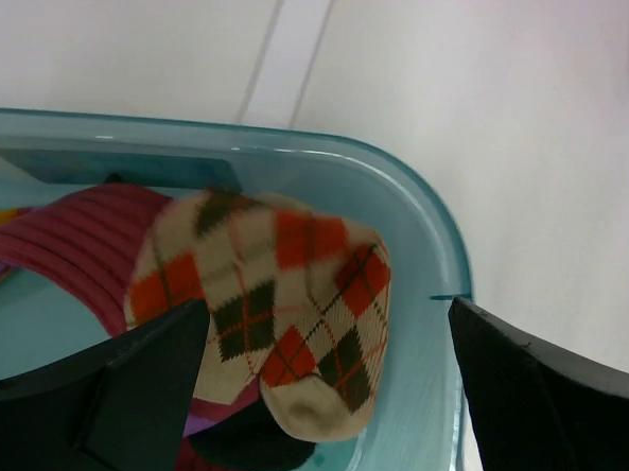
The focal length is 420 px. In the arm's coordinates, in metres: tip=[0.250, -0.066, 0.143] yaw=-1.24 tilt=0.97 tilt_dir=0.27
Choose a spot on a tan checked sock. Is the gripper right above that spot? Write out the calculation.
Tan checked sock: at (329, 265)
Going straight down, the gripper lands at: (310, 303)
Offset right in the image: about 0.008 m
Offset up in the image: about 0.020 m
Image right, in the arm's axes = (cos(yaw), sin(yaw)) = (cos(-1.24), sin(-1.24)) = (0.325, -0.946)
Image up, in the arm's axes = (-sin(yaw), cos(yaw)) = (0.946, 0.325)
Move = offset right * image right + offset up * image up = 0.008 * (0.325, -0.946) + 0.020 * (0.946, 0.325) = (0.022, -0.001) m
Target = tip + move = (0.250, -0.066) + (0.022, -0.001) = (0.272, -0.067) m
Distance to move = sqrt(0.022^2 + (-0.001)^2) = 0.022 m
Lined up (within 0.02 m)? 0.022 >= 0.02, so no
